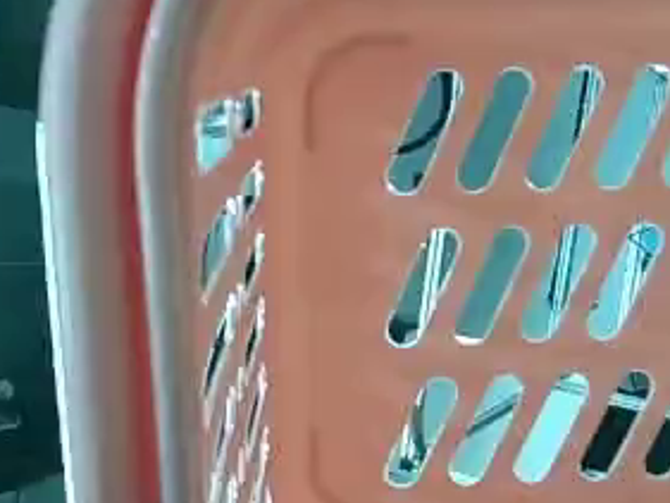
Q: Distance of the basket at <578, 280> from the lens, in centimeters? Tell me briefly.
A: The basket at <578, 280> lies at roughly 24.9 cm from the camera.
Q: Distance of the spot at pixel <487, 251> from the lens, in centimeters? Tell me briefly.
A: The spot at pixel <487, 251> lies at roughly 24.6 cm from the camera.
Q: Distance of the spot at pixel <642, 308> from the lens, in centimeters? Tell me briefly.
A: The spot at pixel <642, 308> lies at roughly 25.0 cm from the camera.
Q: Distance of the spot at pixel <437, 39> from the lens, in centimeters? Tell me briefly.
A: The spot at pixel <437, 39> lies at roughly 23.2 cm from the camera.
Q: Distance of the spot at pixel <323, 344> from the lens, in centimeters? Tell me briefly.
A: The spot at pixel <323, 344> lies at roughly 24.9 cm from the camera.
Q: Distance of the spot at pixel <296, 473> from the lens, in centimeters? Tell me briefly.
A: The spot at pixel <296, 473> lies at roughly 25.4 cm from the camera.
